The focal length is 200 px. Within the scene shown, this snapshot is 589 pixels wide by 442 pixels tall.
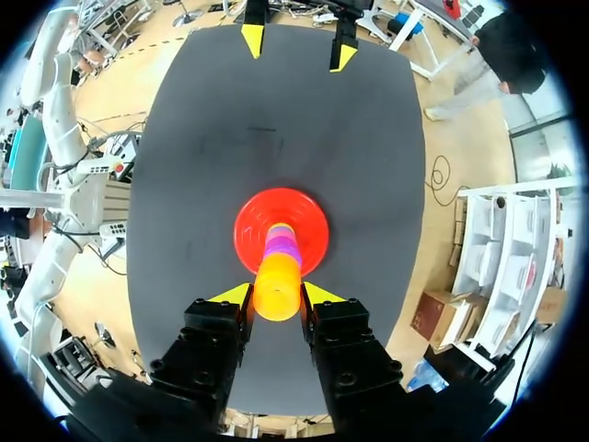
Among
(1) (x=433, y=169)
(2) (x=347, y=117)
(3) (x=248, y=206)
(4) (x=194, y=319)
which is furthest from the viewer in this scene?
(1) (x=433, y=169)

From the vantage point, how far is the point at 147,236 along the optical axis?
354mm

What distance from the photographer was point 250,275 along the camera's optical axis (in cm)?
36.4

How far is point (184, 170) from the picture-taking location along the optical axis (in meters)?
0.35

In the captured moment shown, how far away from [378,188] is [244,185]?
0.27m

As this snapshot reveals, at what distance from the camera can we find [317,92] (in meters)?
0.36

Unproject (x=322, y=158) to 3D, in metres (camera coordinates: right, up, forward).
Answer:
(0.075, 0.109, 0.361)

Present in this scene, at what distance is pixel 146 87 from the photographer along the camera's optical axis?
1073mm

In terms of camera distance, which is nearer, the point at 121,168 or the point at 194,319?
the point at 194,319

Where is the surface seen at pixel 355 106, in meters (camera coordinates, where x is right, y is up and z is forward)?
(0.158, 0.239, 0.359)

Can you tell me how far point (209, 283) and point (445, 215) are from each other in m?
1.70

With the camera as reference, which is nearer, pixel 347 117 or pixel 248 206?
pixel 248 206

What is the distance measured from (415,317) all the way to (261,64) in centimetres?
189.8

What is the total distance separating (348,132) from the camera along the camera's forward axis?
0.36 meters

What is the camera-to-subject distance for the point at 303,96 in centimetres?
35.6

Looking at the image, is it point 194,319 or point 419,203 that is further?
point 419,203

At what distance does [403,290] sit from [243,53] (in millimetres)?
695

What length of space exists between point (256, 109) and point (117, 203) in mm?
564

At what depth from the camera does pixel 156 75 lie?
106.9 centimetres

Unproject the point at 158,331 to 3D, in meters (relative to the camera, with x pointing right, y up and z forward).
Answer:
(-0.325, -0.304, 0.361)

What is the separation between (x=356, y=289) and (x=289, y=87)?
458mm

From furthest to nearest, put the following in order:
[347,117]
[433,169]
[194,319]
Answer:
[433,169] → [347,117] → [194,319]

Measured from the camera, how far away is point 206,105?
35.1 cm
